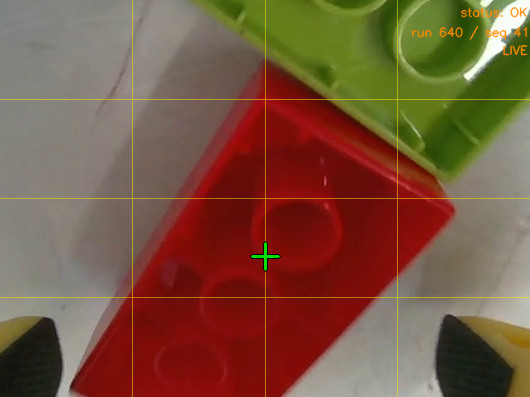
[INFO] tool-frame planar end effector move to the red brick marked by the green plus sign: 0.2 cm to the right / 2.7 cm up
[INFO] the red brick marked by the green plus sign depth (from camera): 7.4 cm
